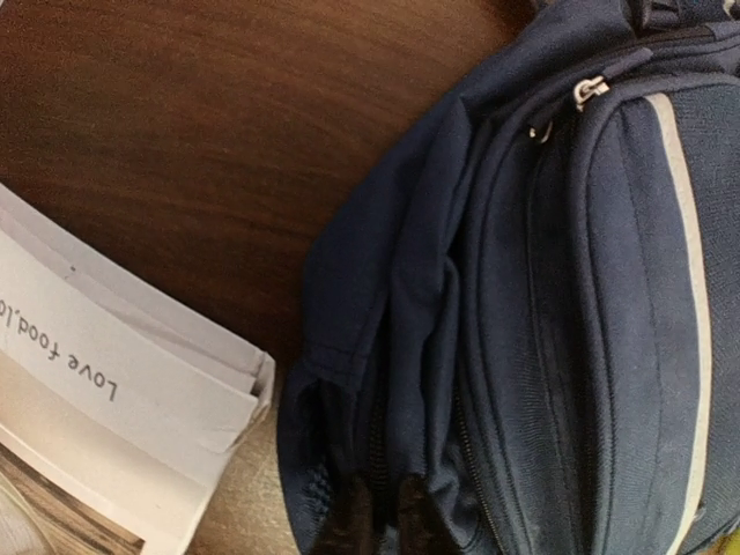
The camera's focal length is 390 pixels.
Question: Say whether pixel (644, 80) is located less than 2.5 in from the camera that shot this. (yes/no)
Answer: no

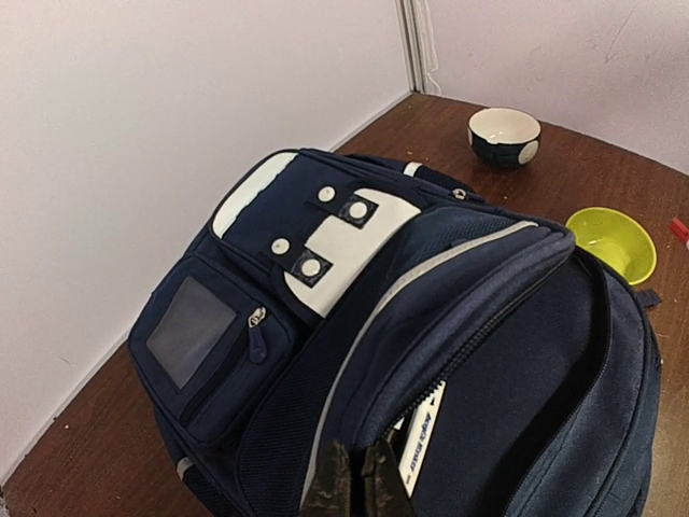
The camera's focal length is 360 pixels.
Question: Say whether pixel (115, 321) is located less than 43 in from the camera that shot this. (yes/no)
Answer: yes

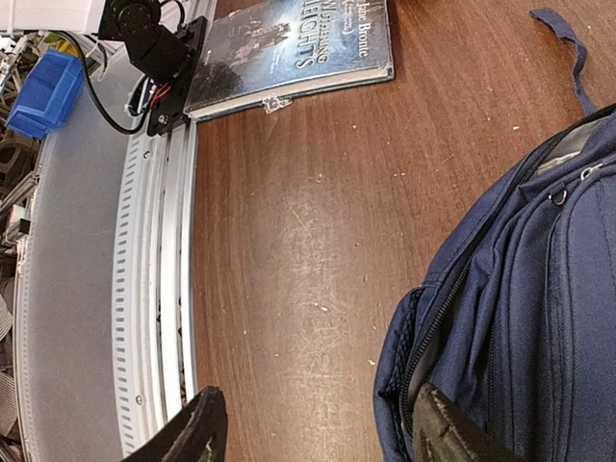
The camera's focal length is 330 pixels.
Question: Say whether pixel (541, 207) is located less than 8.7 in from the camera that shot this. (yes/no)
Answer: yes

